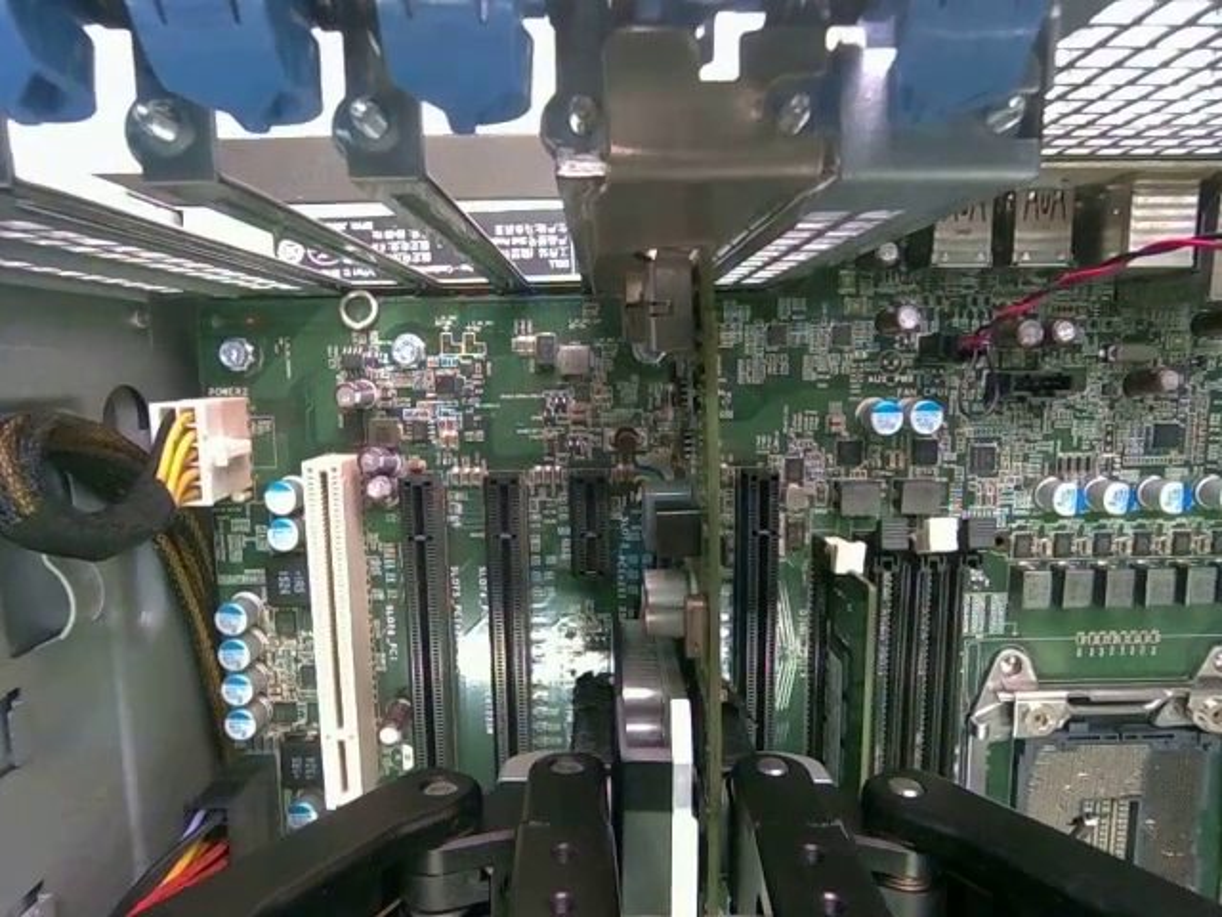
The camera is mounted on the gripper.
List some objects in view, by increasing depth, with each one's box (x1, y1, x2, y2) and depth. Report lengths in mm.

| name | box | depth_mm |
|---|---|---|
| blue plastic clip | [126, 0, 323, 132] | 61 |
| blue plastic clip | [376, 0, 533, 134] | 61 |
| blue plastic clip | [890, 0, 1050, 124] | 62 |
| red wire | [962, 237, 1222, 350] | 135 |
| white power connector | [149, 397, 254, 506] | 167 |
| red wire | [128, 842, 227, 917] | 171 |
| blue silver capacitor | [855, 397, 905, 437] | 177 |
| white PCI slot | [302, 455, 378, 808] | 177 |
| blue silver capacitor | [901, 397, 945, 437] | 177 |
| black PCIe slot | [733, 468, 779, 749] | 179 |
| blue silver capacitor | [214, 592, 265, 636] | 183 |
| black RAM module slot | [569, 470, 611, 577] | 183 |
| blue silver capacitor | [218, 629, 267, 672] | 184 |
| black PCIe slot | [483, 472, 531, 768] | 184 |
| blue silver capacitor | [221, 663, 271, 707] | 185 |
| blue silver capacitor | [223, 697, 273, 741] | 185 |
| black RAM module slot | [399, 474, 456, 766] | 186 |
| green motherboard | [200, 269, 1222, 894] | 190 |
| black PCIe slot | [874, 554, 962, 776] | 190 |

